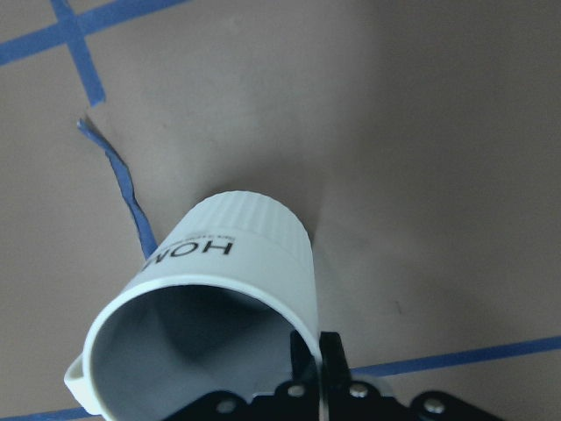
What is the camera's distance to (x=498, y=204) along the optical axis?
0.220m

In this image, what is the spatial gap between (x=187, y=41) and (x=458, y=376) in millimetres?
256

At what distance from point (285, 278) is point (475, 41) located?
148 millimetres

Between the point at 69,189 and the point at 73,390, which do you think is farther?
the point at 69,189

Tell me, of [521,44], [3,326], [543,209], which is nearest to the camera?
[521,44]

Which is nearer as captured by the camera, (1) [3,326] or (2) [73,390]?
(2) [73,390]

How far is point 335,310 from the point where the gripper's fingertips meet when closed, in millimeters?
92

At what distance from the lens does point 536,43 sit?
0.192m

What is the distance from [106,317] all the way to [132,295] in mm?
13

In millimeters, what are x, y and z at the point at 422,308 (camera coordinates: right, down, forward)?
(84, 58, 245)

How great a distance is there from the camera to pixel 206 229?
0.159 metres

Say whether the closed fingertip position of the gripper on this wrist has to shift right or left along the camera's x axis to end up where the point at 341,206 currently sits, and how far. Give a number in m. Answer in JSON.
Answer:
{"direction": "right", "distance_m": 0.020}

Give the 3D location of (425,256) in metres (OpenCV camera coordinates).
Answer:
(0.082, 0.025, 0.234)

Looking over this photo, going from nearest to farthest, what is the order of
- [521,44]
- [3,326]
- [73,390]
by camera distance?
[73,390]
[521,44]
[3,326]

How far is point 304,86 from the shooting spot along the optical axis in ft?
0.673

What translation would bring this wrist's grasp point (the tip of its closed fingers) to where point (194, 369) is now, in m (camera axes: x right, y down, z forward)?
(-0.052, 0.014, 0.023)

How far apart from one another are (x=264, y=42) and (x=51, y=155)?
0.133m

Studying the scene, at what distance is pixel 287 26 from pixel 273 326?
15.2cm

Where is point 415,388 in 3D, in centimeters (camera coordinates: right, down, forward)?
(8.7, 11.5, 26.6)

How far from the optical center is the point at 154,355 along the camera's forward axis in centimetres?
17.4

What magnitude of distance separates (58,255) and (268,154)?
0.144 meters

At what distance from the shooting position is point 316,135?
213 mm

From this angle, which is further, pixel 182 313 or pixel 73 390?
pixel 182 313

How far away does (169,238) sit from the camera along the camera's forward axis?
166mm

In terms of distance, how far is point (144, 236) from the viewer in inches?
9.43

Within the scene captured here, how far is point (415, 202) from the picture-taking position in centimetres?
22.3

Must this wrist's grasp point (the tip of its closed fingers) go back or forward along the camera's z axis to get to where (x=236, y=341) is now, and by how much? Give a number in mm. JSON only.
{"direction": "forward", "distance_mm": 46}
